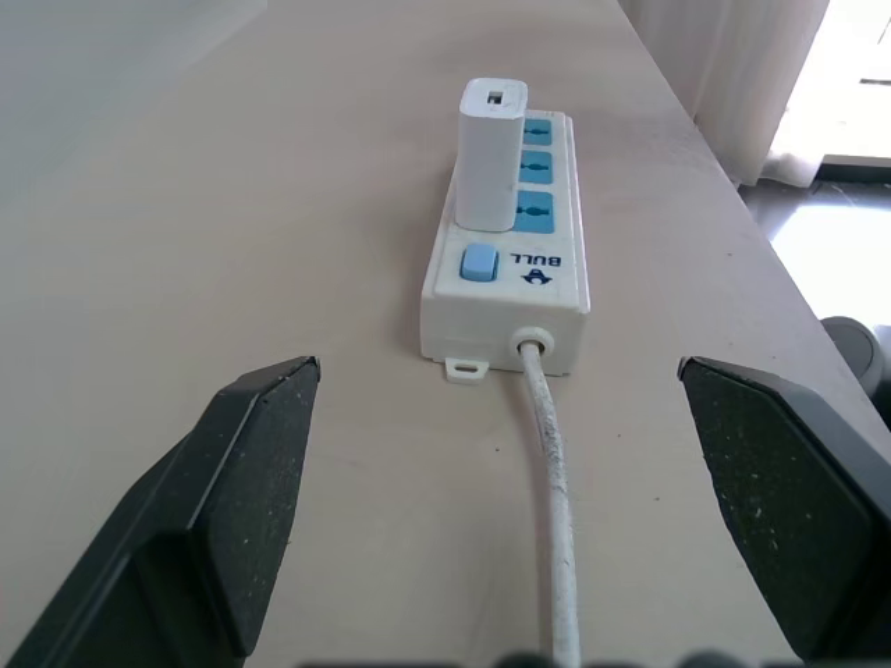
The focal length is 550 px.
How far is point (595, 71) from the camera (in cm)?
45.0
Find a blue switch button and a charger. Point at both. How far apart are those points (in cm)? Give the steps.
Blue switch button: pixel (478, 262), depth ≈ 18.8 cm
Charger: pixel (492, 153), depth ≈ 18.4 cm
Difference in the image plane ≈ 3.7 cm
Depth difference = 18.8 - 18.4 = 0.4 cm
Total distance = √(difference in the image plane² + depth difference²) = √(3.7² + 0.4²) = 3.7 cm
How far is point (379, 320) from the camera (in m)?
0.223
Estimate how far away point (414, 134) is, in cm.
34.9
